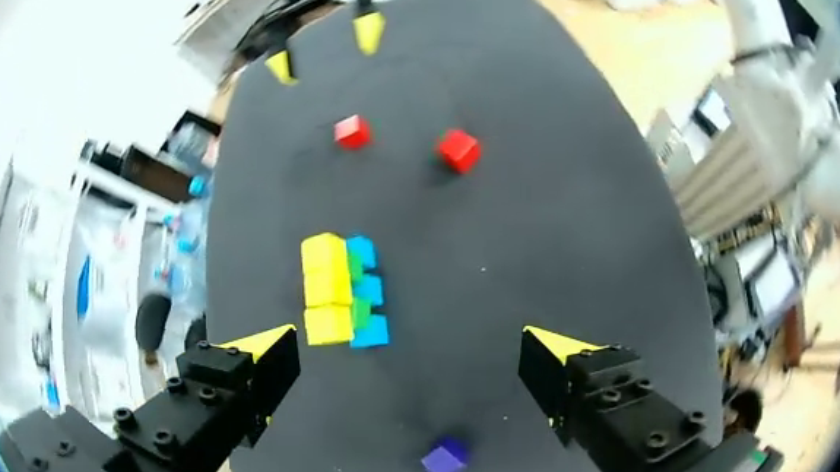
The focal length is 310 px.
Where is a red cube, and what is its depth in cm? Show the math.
Pixel: (459, 146)
Edge pixels: (445, 134), (474, 163)
Apparent size = √((474 - 445)² + (163 - 134)²) = 41 px
Physical size ≈ 4.5 cm
Depth = focal length × physical size / apparent size = 310 × 4.5 / 41 = 34.0 cm
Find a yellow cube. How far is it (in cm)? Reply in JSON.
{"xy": [329, 325], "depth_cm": 24.1}
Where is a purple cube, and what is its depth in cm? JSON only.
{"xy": [446, 461], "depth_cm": 21.7}
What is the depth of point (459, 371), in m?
0.271
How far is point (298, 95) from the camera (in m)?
0.508
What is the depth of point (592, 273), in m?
0.252
